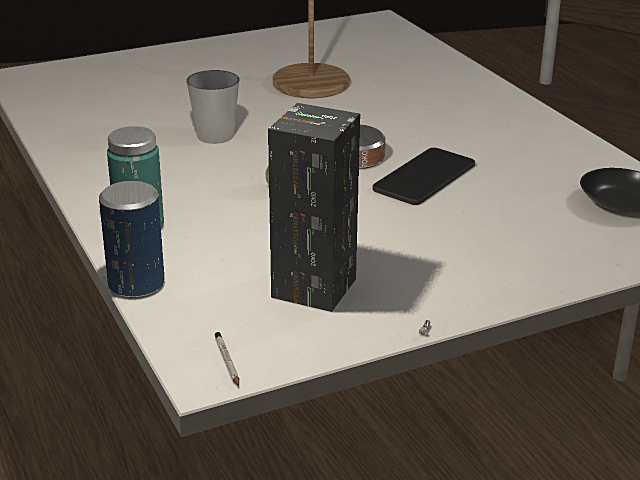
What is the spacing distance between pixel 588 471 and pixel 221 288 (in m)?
1.096

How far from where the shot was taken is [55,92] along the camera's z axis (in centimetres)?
180.5

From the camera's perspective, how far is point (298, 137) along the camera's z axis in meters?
1.161

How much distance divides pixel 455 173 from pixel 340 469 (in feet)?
2.596

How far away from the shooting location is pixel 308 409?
2264 mm

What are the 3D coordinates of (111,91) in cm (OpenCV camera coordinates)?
(-34.1, -24.3, 181.0)

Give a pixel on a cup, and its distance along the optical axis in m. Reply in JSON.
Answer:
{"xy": [214, 104], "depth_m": 1.598}

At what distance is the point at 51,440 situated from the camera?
2176mm

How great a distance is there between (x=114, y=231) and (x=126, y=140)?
0.159 m

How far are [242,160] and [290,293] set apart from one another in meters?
0.379

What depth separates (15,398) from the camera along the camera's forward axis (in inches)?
90.14

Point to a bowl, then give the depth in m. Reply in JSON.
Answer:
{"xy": [613, 188], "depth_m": 1.512}

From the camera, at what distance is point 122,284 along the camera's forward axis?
4.149 feet

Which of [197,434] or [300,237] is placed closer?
[300,237]

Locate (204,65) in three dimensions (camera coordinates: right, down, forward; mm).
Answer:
(-199, -301, 1913)

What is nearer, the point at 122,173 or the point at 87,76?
the point at 122,173

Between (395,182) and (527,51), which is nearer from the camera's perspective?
(395,182)

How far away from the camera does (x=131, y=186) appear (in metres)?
1.253

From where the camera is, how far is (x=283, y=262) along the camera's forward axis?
1247 mm
